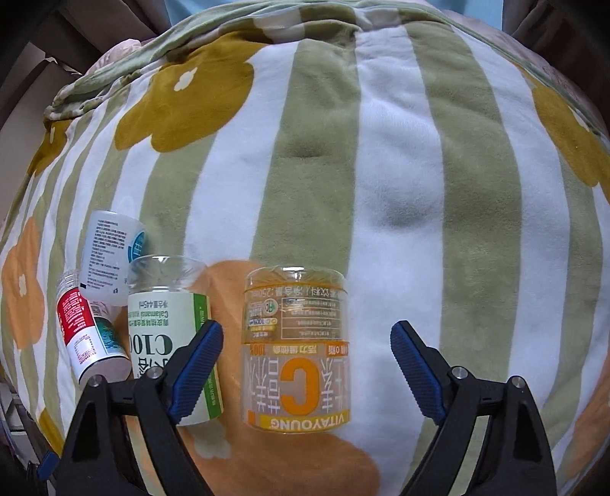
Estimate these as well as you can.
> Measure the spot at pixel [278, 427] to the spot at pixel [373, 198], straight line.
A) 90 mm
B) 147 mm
B
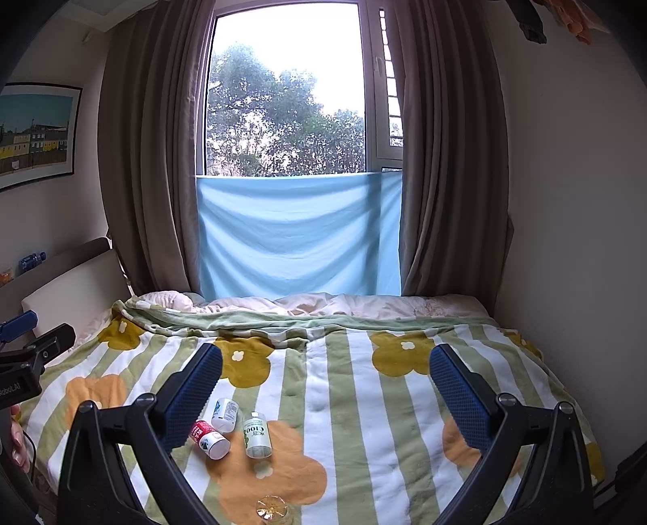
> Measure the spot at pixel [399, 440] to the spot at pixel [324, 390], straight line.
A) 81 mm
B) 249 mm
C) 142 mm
B
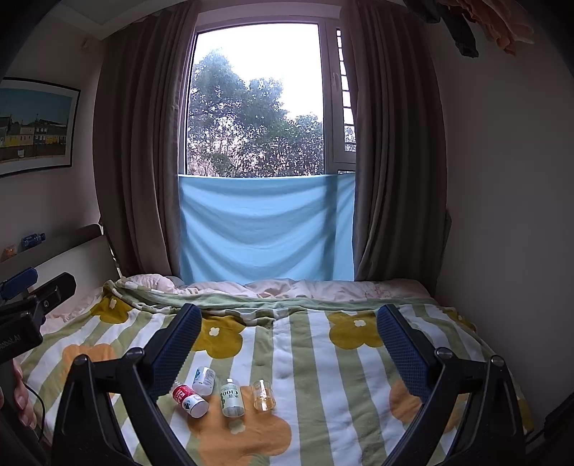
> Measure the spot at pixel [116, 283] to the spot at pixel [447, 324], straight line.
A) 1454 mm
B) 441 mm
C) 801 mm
A
